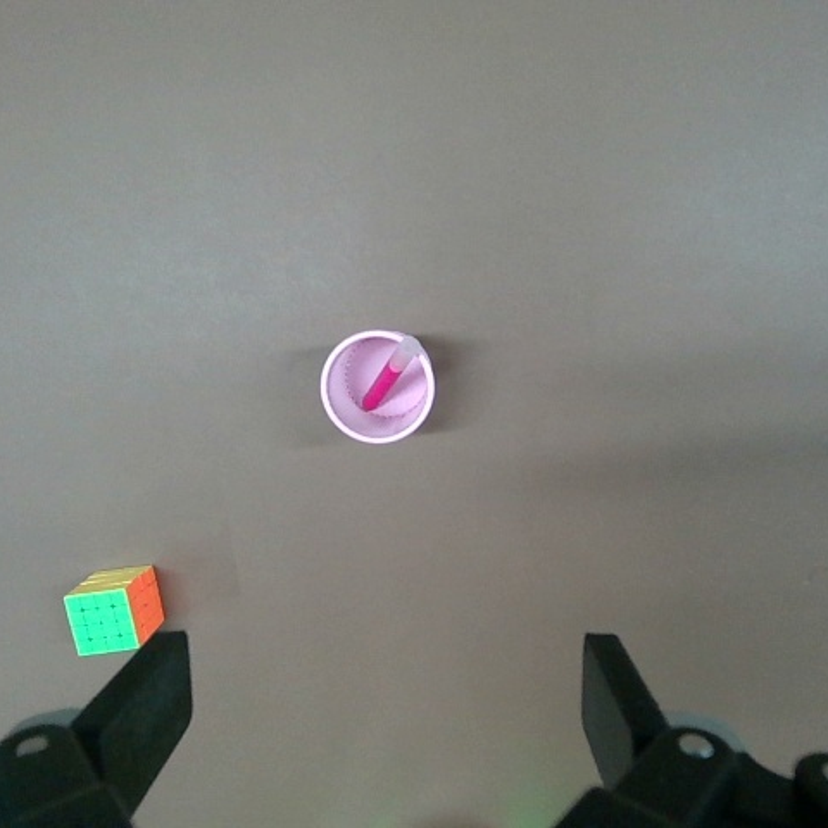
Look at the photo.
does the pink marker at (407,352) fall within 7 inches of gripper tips No
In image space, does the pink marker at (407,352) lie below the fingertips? No
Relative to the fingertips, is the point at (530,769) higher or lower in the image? Lower
